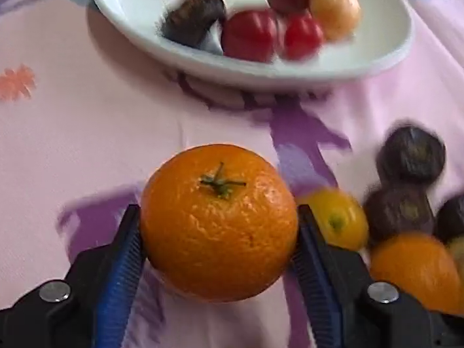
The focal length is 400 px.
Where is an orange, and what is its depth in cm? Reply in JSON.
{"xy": [217, 212], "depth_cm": 9.8}
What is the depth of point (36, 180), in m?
0.19
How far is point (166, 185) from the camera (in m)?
0.10
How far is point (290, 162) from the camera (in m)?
0.22
